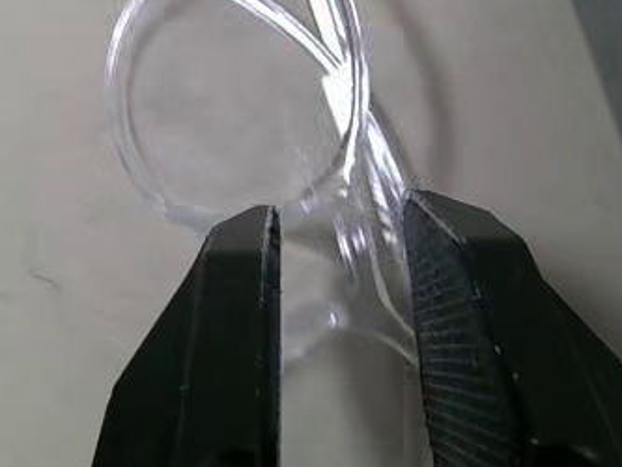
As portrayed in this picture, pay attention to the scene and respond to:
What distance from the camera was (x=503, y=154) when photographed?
0.119 m

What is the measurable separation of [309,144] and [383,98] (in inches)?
0.58

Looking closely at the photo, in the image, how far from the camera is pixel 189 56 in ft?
0.425

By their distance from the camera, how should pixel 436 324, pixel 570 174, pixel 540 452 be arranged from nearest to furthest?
pixel 540 452 → pixel 436 324 → pixel 570 174

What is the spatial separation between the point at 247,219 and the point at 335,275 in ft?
0.101

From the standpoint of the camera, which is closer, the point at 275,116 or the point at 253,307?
the point at 253,307

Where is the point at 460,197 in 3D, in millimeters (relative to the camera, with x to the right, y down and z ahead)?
(24, -6, 119)

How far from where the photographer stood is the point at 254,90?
12.7 cm

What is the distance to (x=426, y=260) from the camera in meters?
0.093

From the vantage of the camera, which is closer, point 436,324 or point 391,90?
point 436,324

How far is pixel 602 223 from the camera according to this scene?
0.379 ft

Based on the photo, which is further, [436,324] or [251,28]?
[251,28]

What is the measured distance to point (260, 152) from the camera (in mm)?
125

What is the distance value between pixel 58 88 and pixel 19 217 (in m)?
0.024

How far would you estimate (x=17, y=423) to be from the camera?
0.123m

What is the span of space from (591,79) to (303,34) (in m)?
0.048

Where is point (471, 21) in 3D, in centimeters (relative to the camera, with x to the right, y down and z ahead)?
(2.7, -3.6, 12.4)

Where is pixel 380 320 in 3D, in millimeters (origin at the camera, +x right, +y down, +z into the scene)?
(11, 13, 117)

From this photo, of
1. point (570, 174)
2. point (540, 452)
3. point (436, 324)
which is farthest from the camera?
point (570, 174)

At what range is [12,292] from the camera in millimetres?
126

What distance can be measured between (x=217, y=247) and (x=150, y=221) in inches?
1.83

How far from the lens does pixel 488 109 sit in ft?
0.397

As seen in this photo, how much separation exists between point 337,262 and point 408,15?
1.75 inches
